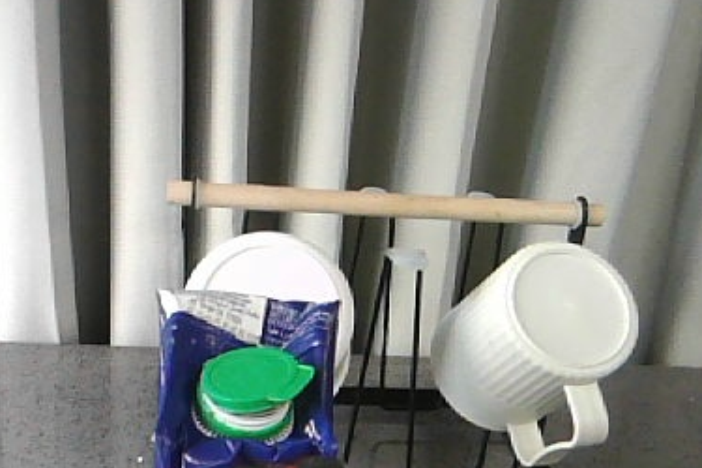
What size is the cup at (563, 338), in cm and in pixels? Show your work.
Actual span ≈ 11.4 cm
Endpoints: (478, 425), (622, 280)
Span in pixels = √((622 - 478)² + (425 - 280)²) = 204 px
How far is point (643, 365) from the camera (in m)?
0.74
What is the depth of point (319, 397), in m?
0.28
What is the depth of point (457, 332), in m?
0.50
